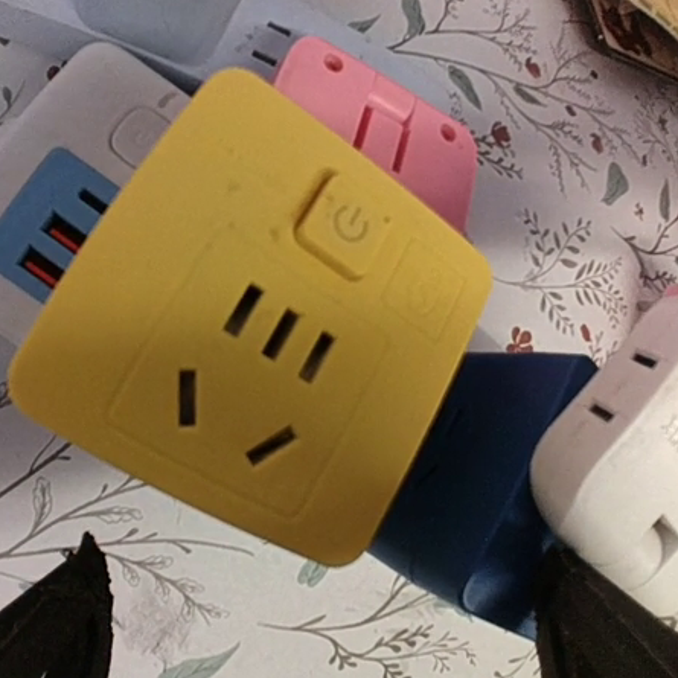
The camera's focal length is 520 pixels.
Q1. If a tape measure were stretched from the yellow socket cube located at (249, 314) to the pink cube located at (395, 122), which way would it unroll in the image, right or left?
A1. Right.

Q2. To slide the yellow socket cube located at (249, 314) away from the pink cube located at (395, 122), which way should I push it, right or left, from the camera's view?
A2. Left.

